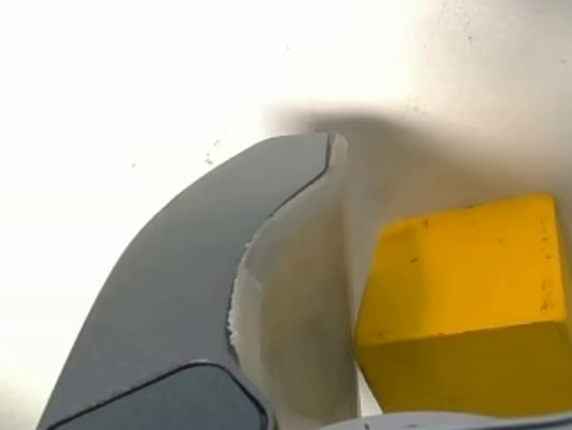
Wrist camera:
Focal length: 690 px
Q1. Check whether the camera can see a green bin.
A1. no

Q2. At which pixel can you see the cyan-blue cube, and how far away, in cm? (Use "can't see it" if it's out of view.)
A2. can't see it

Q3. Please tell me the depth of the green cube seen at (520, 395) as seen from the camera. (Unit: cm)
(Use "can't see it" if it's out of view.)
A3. can't see it

